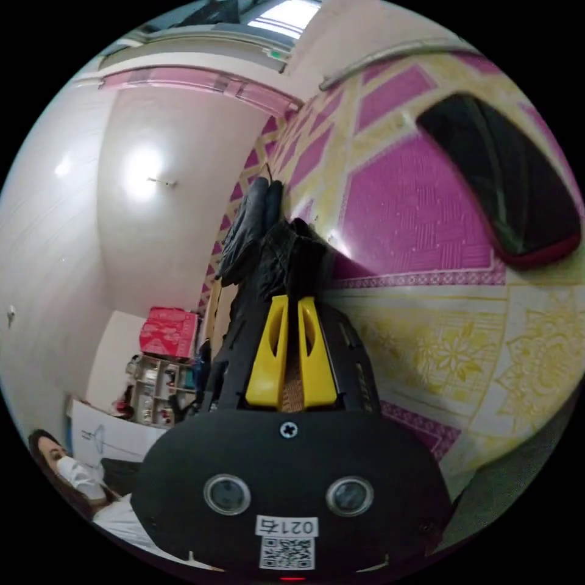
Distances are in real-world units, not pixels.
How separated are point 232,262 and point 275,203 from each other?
236 mm

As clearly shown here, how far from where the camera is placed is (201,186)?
161.3 centimetres

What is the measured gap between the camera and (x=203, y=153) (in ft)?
4.342

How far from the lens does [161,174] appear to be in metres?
1.330

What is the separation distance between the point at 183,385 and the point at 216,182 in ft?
11.043

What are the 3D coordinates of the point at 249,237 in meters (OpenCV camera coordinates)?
(-0.121, -0.158, 0.435)

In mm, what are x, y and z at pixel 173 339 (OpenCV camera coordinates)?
(-2246, 787, 2688)

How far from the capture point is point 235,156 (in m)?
1.449

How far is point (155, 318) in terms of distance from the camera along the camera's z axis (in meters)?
2.737

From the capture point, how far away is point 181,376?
270.7 cm

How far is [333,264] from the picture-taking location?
0.244m

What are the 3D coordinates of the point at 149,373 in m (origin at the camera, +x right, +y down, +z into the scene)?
(-2.763, 1.444, 2.414)

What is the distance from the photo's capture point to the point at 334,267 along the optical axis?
0.242 metres

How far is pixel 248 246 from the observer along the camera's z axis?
1.434ft
